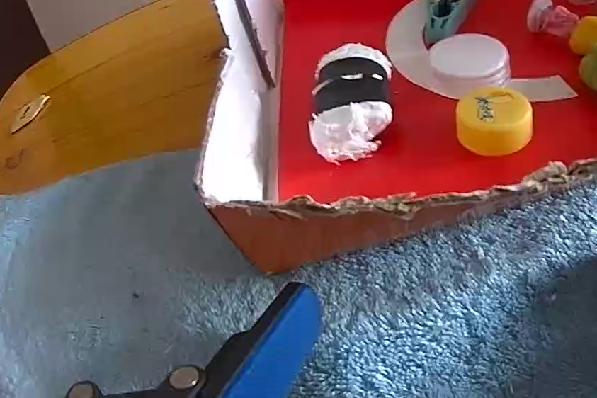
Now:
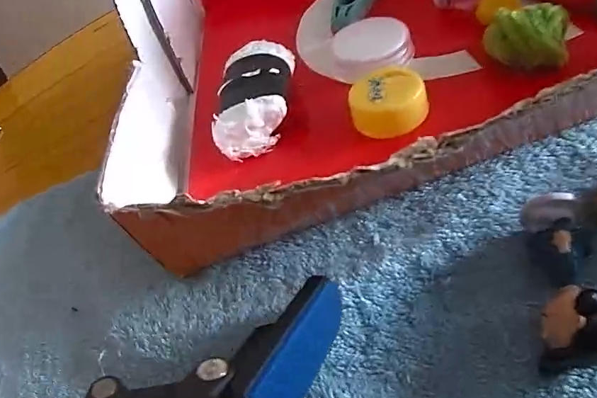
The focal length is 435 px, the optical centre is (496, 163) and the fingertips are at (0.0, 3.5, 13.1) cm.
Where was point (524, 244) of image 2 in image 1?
out of view
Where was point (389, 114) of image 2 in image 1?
[496, 133]
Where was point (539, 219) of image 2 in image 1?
out of view
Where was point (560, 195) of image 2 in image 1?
out of view
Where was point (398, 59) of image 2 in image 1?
[497, 79]
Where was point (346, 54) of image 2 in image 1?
[445, 68]
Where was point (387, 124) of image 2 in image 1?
[493, 143]
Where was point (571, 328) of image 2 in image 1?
out of view
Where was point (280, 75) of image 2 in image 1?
[383, 82]
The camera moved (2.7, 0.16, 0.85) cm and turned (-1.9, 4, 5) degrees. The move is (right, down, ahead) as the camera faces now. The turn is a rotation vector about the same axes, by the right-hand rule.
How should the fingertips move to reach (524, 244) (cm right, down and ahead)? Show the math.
In image 1: out of view, so can't triangulate
Depth by eye ≈ 13.9 cm
Right of the camera = (x - centre x) * depth / focal length = (524 - 496) * 13.9 / 435 = 0.9 cm
Down from the camera = (y - centre y) * depth / focal length = (244 - 163) * 13.9 / 435 = 2.6 cm
From the fingertips = (right, down, depth) - fingertips = (0.9, 2.6, 13.9) - (0.0, 3.5, 13.1) = (0.9, -0.9, 0.8) cm
Between the fingers? maybe
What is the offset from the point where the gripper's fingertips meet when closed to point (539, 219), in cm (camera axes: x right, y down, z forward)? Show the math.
In image 1: out of view, so can't triangulate
Depth by eye ≈ 13.8 cm
Right of the camera = (x - centre x) * depth / focal length = (539 - 496) * 13.8 / 435 = 1.4 cm
Down from the camera = (y - centre y) * depth / focal length = (219 - 163) * 13.8 / 435 = 1.8 cm
From the fingertips = (right, down, depth) - fingertips = (1.4, 1.8, 13.8) - (0.0, 3.5, 13.1) = (1.4, -1.7, 0.7) cm
Between the fingers? maybe
